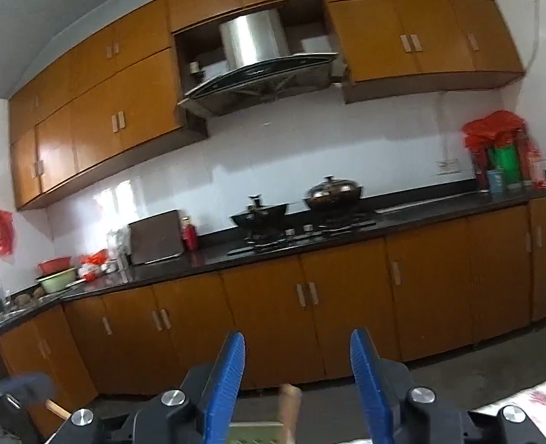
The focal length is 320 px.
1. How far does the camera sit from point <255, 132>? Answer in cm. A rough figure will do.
About 188 centimetres
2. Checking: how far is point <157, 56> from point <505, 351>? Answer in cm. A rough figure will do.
About 245 centimetres
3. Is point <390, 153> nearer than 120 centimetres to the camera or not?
No
